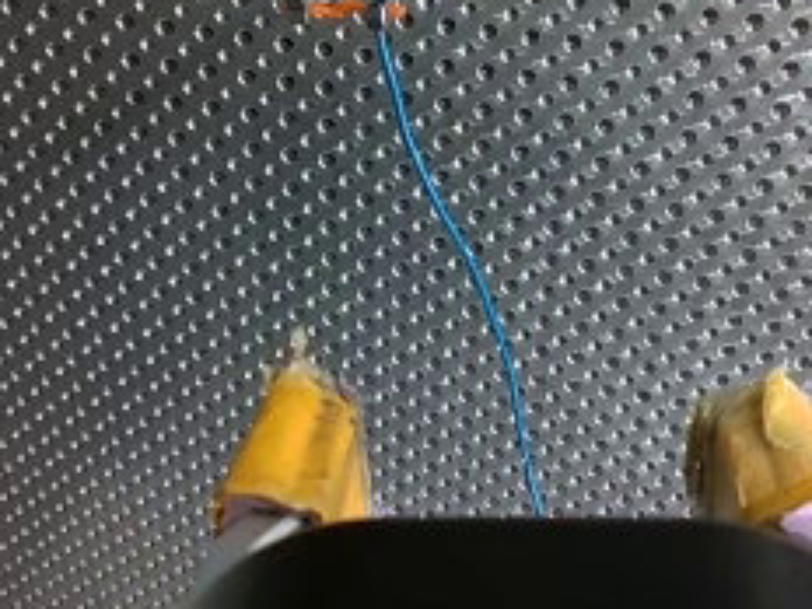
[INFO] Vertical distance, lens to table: 468 millimeters
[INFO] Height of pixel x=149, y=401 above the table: 0 millimeters
